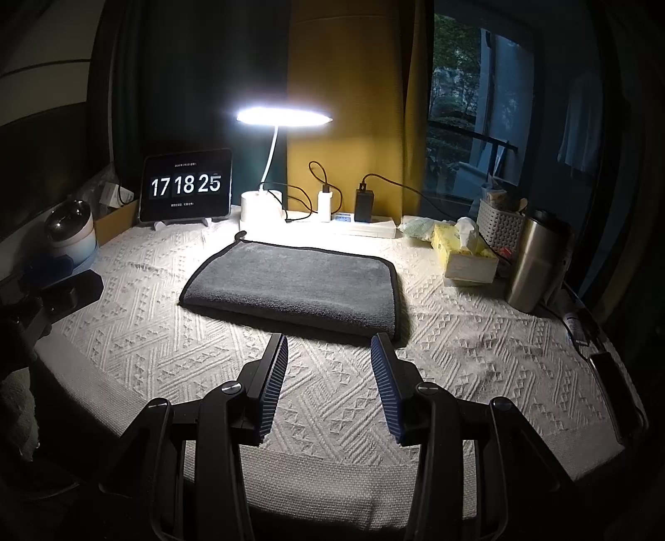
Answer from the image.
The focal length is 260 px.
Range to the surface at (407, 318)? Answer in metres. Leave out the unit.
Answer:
0.336
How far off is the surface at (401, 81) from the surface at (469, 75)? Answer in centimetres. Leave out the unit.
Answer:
269.3
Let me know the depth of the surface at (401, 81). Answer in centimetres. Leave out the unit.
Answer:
39.8
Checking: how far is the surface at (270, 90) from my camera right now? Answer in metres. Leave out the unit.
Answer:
0.477
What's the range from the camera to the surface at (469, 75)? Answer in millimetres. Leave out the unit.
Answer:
1869
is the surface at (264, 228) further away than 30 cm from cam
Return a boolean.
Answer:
true
